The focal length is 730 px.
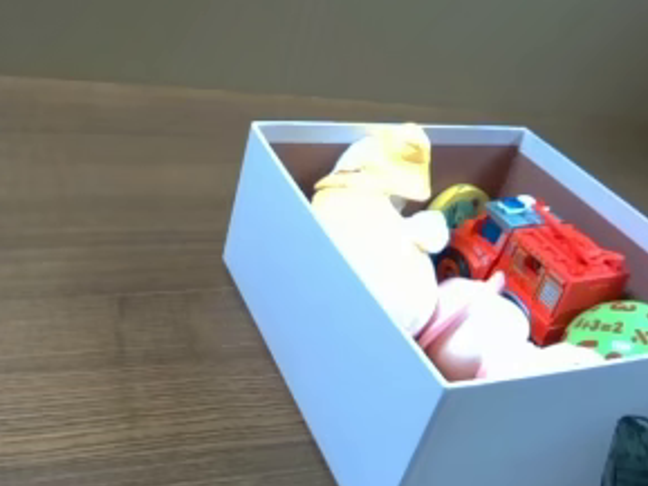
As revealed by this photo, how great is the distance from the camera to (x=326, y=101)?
2.216 ft

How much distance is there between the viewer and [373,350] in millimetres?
281

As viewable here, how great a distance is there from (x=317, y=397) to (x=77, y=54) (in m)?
0.392

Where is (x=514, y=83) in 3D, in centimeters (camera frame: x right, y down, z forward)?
(19.4, -16.4, 75.7)

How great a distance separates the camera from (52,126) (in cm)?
51.5

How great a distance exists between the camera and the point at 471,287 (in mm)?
373

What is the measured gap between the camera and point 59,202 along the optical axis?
43.7cm

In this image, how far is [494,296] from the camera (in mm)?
373

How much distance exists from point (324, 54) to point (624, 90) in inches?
14.26

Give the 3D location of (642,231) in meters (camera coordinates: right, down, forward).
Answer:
(0.165, -0.007, 0.394)

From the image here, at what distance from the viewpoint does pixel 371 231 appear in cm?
35.5

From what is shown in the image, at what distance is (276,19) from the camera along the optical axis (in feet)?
2.044

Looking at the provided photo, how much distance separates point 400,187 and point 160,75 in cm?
31.6

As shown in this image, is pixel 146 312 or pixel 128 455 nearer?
pixel 128 455

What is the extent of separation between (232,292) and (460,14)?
1.342ft

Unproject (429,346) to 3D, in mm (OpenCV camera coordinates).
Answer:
(50, 49, 361)

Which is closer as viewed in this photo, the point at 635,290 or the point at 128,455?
the point at 128,455

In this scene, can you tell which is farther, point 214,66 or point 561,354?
point 214,66

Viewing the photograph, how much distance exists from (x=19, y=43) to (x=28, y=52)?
1.0cm

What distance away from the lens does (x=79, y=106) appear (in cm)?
55.3

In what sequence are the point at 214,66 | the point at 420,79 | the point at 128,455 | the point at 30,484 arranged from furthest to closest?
the point at 420,79, the point at 214,66, the point at 128,455, the point at 30,484

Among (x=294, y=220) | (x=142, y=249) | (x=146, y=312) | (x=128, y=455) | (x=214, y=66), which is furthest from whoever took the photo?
(x=214, y=66)

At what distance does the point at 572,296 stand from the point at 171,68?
39.2 centimetres
